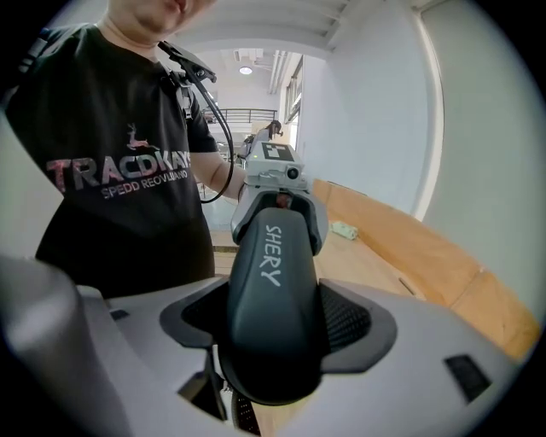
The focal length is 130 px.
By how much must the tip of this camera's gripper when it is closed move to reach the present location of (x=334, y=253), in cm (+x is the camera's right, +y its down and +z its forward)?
(31.0, 13.4, 48.8)

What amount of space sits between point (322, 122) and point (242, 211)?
65.21 inches

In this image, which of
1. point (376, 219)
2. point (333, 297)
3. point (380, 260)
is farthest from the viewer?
point (376, 219)

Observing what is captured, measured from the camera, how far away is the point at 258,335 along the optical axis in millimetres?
62

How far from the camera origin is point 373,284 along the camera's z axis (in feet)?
1.36

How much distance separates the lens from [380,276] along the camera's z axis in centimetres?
44.6

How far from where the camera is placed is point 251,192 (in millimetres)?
180

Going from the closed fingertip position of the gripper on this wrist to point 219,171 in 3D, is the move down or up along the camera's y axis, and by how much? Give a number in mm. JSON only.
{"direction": "up", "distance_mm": 183}

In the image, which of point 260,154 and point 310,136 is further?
point 310,136

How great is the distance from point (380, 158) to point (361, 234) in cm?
49.6

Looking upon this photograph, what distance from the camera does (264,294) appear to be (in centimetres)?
8.0

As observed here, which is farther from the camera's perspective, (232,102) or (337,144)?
(232,102)

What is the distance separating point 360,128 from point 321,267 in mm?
998

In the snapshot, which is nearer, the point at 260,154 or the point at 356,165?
the point at 260,154

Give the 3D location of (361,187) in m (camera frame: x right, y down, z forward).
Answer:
(0.622, -0.208, 0.807)

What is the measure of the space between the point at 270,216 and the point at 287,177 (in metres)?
0.10

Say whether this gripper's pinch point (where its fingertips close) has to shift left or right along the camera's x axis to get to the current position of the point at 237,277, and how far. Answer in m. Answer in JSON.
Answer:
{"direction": "left", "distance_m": 0.021}

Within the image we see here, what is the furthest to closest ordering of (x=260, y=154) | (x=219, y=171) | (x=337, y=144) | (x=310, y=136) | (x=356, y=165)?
(x=310, y=136) → (x=337, y=144) → (x=356, y=165) → (x=219, y=171) → (x=260, y=154)

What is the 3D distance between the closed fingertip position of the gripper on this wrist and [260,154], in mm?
179

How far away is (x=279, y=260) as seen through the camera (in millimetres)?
99

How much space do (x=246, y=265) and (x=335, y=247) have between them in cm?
66.2

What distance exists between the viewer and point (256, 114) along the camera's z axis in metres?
3.64

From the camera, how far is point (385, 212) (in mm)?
578

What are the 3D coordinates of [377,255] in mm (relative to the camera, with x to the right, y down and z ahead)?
(563, 214, 576)

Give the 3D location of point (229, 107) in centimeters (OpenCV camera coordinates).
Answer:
(-146.4, -362.5, 338.4)

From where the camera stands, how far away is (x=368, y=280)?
43.6cm
